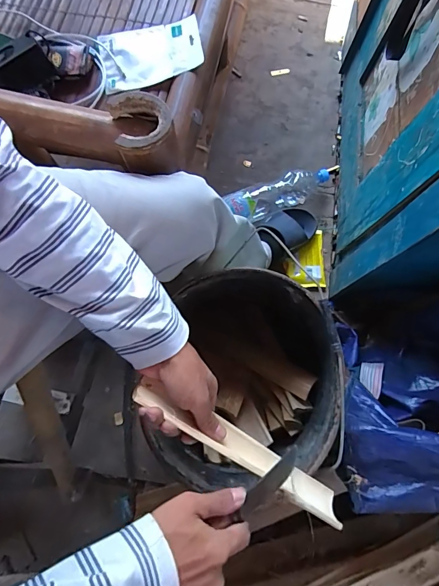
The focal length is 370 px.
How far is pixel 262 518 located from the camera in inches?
25.93

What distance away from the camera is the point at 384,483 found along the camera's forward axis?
1.770 ft

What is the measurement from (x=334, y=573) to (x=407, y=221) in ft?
1.81

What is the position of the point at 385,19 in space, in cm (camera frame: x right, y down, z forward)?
(35.1, -57.8, 68.3)

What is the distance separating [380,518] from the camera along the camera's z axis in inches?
27.55

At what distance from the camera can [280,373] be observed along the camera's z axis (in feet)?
2.15

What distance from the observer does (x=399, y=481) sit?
53.1 cm

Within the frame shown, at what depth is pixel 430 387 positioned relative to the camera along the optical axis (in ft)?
2.06

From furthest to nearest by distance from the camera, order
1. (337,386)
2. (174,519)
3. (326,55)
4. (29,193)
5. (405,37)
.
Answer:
1. (326,55)
2. (405,37)
3. (337,386)
4. (174,519)
5. (29,193)

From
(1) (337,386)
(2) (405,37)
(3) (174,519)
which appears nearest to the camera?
(3) (174,519)

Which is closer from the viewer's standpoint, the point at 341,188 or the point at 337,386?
the point at 337,386

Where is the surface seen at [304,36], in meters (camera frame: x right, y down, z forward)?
(0.269, -0.810, 1.048)

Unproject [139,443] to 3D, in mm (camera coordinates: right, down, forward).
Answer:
(-161, 308, 853)

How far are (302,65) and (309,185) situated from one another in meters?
0.42

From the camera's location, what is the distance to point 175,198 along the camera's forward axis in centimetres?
43.3

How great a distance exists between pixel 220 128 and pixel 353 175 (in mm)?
398

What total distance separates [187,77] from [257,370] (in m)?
0.54

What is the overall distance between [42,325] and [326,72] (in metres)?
1.03

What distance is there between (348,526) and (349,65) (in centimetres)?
104.5

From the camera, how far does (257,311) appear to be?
2.449 feet

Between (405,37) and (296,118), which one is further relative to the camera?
(296,118)

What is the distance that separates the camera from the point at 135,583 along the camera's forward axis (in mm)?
352
